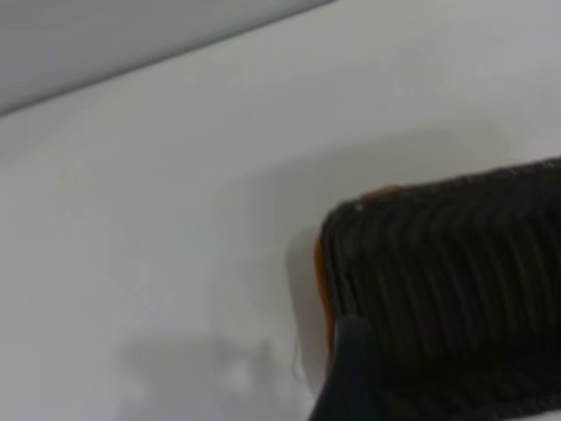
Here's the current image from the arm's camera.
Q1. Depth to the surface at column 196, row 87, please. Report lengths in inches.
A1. 24.1

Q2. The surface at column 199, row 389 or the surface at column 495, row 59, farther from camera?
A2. surface at column 495, row 59

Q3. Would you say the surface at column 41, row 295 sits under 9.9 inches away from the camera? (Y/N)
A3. N

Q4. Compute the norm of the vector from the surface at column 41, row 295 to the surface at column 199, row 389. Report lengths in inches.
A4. 7.2

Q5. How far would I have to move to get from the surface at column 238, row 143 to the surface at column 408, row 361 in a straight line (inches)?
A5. 11.5

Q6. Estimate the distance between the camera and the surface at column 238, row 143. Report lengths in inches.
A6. 23.7

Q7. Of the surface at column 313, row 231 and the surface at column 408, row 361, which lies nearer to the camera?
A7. surface at column 408, row 361

